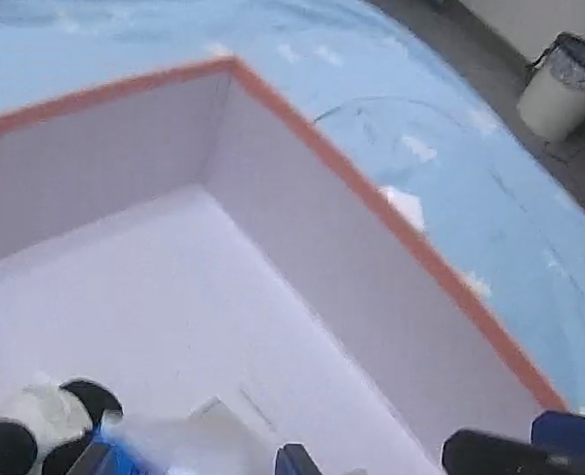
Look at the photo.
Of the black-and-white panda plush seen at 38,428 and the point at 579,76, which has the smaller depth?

The black-and-white panda plush seen at 38,428

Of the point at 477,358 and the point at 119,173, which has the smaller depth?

The point at 477,358

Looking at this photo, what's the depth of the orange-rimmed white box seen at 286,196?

About 41.3 cm

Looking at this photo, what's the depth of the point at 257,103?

About 39.9 cm

